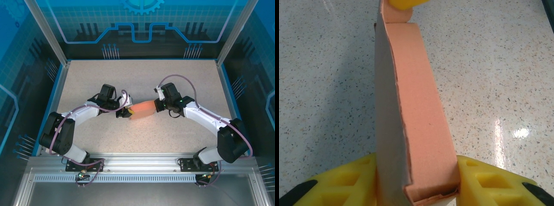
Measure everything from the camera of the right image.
[INFO] TCP centering move for the box at x=416, y=95 (millimetres; use signs: + is right and up): (-2, 32)
[INFO] gripper advance to level with the box at x=416, y=95 (millimetres): 23
